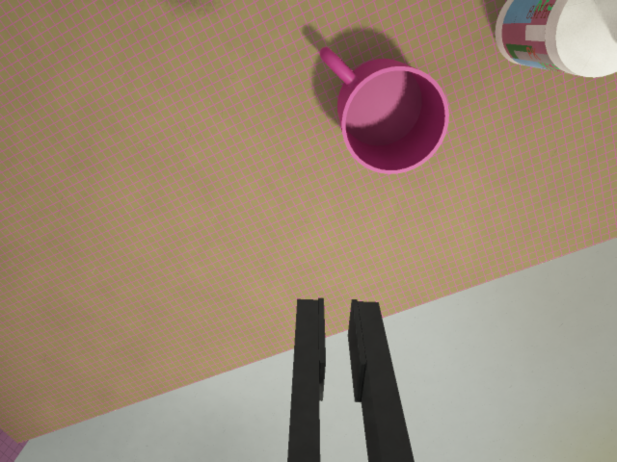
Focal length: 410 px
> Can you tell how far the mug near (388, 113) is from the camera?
39.9 centimetres
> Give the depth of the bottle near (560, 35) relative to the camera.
27.3 centimetres
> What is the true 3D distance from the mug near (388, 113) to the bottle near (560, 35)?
15.5 centimetres
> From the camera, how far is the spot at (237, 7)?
36.5 centimetres
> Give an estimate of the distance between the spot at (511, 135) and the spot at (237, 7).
28.9 centimetres
